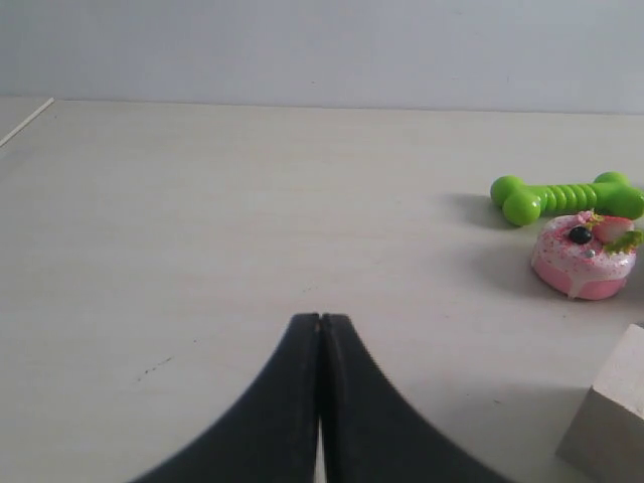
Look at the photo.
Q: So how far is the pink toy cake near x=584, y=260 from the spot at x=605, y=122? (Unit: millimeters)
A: It comes to 369 millimeters.
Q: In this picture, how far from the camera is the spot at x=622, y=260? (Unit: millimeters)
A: Somewhere near 361 millimeters.
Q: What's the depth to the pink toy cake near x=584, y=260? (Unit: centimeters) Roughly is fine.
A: Depth: 36 centimeters.
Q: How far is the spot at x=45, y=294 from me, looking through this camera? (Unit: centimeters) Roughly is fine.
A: Maybe 37 centimeters.
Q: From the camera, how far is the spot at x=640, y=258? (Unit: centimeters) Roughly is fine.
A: 42 centimeters, roughly.
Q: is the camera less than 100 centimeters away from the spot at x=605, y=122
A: yep
